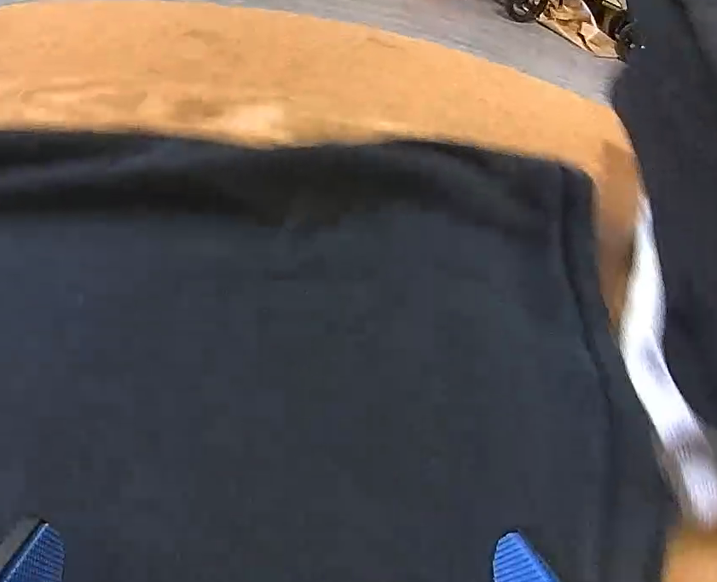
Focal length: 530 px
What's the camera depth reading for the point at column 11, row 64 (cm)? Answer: roughly 26.6 centimetres
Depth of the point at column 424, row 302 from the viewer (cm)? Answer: roughly 19.0 centimetres
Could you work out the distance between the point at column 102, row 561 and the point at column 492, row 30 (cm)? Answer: roughly 172.0 centimetres
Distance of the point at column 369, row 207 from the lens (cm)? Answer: roughly 21.1 centimetres
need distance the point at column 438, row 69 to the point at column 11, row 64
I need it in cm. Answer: roughly 27.9 centimetres
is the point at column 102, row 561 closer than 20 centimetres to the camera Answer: yes
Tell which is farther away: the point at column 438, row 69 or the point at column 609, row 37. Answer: the point at column 609, row 37
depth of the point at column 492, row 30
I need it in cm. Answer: roughly 148.4 centimetres
